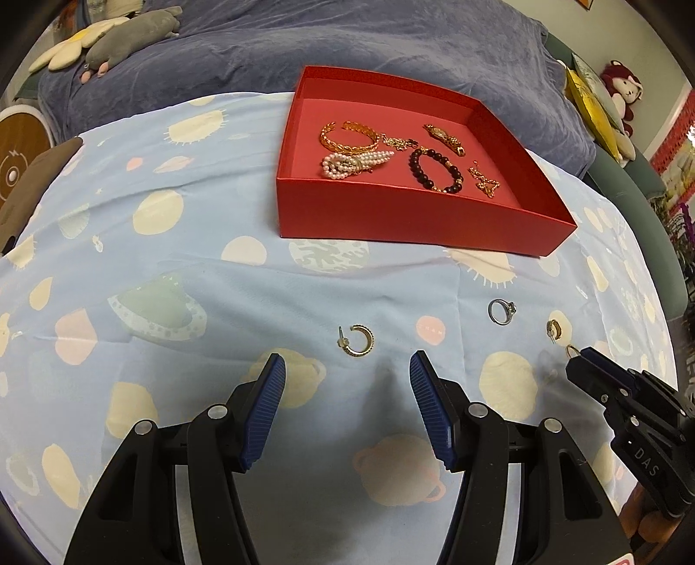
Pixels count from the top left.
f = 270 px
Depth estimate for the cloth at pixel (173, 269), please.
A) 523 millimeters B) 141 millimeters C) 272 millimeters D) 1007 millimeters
B
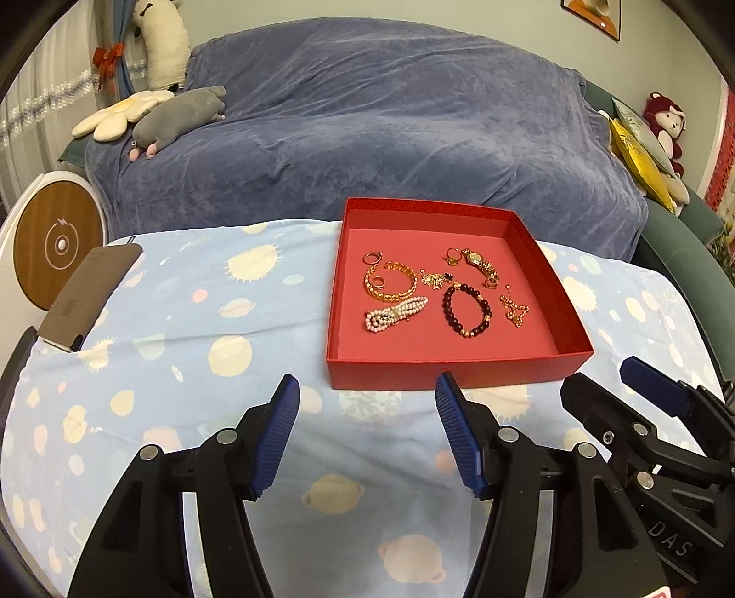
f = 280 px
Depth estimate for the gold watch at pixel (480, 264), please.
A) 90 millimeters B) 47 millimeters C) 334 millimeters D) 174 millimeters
C
